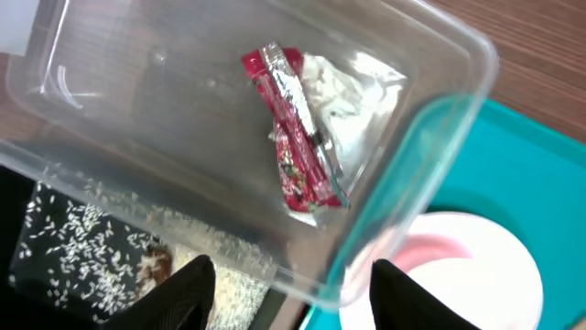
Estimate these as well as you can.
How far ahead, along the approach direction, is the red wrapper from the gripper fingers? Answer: approx. 0.140 meters
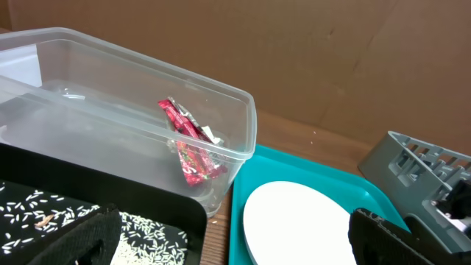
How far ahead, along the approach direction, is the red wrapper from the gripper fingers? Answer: approx. 0.140 meters
